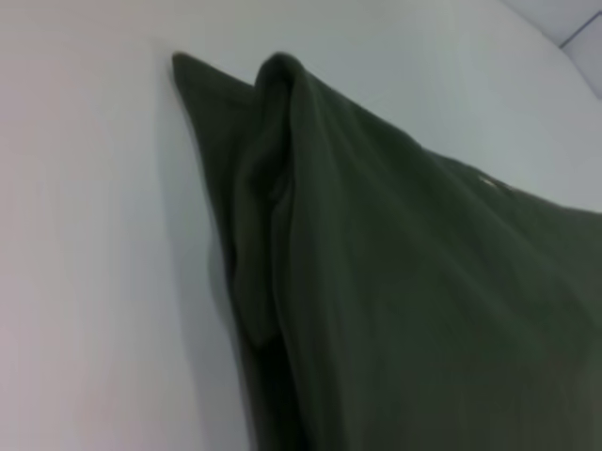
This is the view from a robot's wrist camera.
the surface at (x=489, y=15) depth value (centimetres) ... 84.5
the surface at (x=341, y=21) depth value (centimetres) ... 47.5
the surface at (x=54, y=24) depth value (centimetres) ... 25.7
